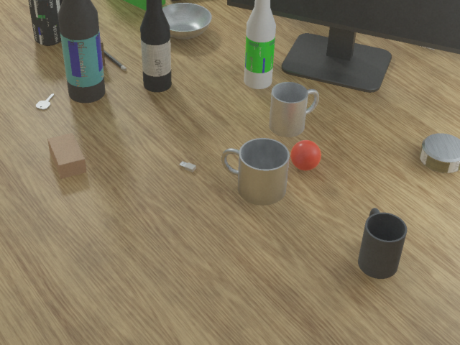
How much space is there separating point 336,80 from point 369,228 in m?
0.495

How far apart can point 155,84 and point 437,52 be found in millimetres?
653

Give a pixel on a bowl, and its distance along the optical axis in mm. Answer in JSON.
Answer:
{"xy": [187, 19], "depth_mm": 1841}

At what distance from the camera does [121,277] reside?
1.254 meters

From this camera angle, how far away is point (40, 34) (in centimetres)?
173.3

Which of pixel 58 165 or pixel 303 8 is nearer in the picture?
pixel 58 165

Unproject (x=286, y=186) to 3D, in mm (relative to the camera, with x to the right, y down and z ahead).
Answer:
(102, 25, 1405)

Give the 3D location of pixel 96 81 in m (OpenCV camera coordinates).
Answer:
(-0.270, -0.184, 1.580)

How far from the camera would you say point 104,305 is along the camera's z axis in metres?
1.210

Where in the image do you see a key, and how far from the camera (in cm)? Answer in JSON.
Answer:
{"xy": [44, 103], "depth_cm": 159.0}

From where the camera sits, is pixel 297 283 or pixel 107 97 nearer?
pixel 297 283

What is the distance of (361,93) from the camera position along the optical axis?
165.1 cm

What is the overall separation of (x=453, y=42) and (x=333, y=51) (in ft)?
0.854

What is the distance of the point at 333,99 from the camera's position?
163.3cm

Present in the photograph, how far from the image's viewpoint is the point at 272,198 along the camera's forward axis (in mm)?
1381

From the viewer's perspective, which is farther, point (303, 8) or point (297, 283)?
point (303, 8)

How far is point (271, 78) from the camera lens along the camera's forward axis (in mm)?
1658

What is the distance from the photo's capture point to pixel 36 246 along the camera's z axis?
1300 mm

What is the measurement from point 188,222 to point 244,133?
0.270 metres
